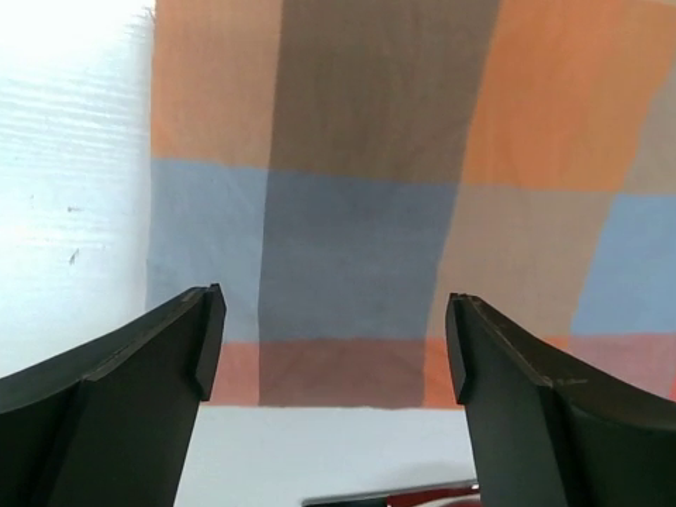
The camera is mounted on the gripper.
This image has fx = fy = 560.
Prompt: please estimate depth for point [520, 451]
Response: about 9.2 centimeters

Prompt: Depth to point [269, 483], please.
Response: about 37.6 centimeters

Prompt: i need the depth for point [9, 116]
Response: about 24.0 centimeters

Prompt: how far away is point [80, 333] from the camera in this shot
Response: about 29.5 centimeters

